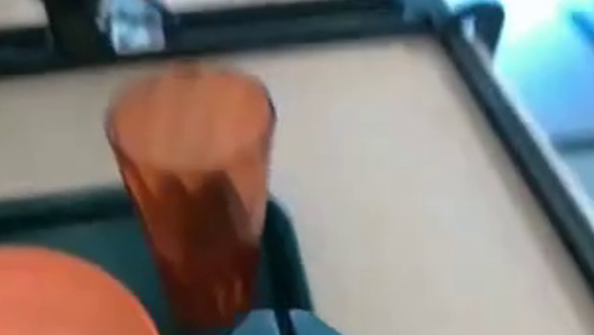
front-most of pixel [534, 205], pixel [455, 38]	Pixel [534, 205].
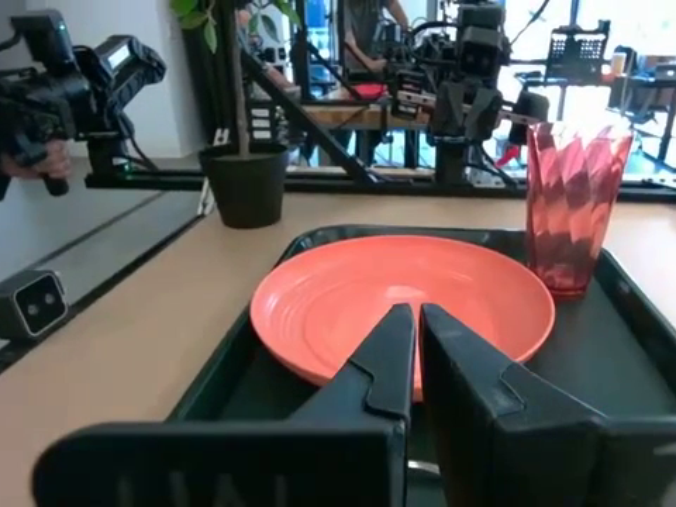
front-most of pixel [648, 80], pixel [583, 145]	Pixel [583, 145].
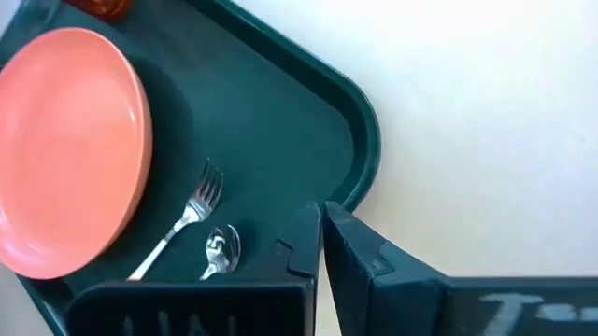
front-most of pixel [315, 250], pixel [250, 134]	Pixel [315, 250].
